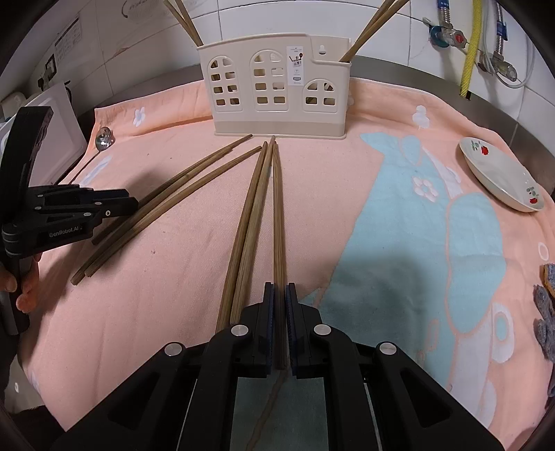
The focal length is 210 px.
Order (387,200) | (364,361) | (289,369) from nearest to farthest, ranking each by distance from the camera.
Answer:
1. (364,361)
2. (289,369)
3. (387,200)

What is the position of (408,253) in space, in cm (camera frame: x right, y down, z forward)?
(9.8, 1.3, 13.8)

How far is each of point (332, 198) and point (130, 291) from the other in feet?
0.606

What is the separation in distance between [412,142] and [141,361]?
40.4 centimetres

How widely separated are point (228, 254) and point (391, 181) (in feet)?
0.576

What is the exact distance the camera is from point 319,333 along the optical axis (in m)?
0.072

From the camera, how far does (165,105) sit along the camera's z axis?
322 mm

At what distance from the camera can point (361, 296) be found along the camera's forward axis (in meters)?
0.122

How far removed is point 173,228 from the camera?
16.9cm

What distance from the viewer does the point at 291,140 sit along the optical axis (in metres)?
0.257

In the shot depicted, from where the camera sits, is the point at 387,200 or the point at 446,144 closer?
the point at 387,200

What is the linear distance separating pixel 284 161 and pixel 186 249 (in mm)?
138

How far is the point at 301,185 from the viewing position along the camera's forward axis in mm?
195

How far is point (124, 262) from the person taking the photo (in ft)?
0.489

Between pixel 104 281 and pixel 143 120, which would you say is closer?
pixel 104 281

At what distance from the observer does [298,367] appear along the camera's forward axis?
6.2 cm

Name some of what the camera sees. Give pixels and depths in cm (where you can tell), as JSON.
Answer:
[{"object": "white appliance", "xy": [58, 128]}, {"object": "chopstick", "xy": [277, 207], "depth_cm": 17.4}]

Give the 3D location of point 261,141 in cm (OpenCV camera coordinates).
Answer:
(-2.0, -12.4, 25.9)
